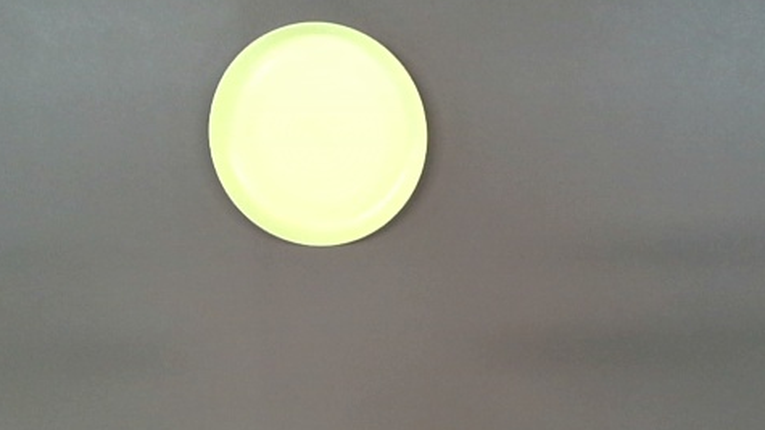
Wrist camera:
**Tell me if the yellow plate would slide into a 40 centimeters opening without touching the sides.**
yes

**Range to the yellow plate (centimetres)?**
54.1

